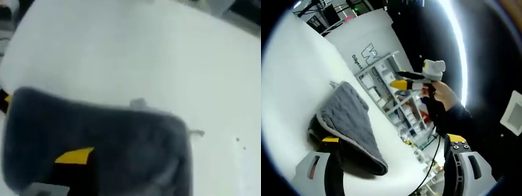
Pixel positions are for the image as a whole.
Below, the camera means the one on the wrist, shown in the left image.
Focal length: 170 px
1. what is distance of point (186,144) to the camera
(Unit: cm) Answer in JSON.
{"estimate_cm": 28.8}
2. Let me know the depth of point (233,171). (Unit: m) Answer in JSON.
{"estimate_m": 0.313}
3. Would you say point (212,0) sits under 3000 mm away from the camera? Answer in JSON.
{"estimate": true}
